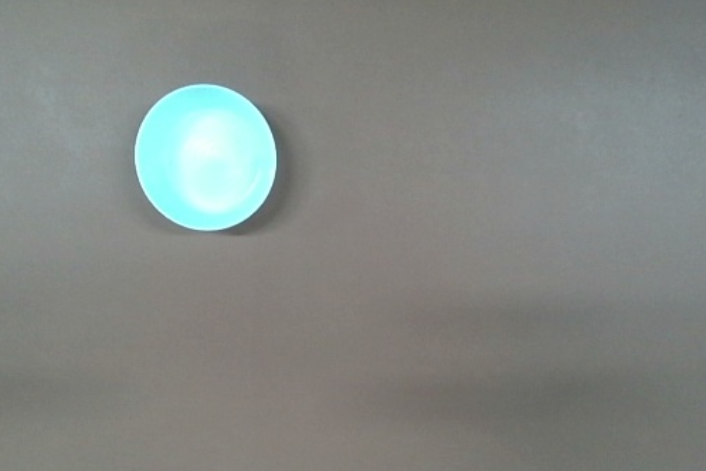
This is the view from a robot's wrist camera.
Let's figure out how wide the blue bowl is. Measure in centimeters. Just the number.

12.2

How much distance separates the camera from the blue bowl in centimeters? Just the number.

49.9

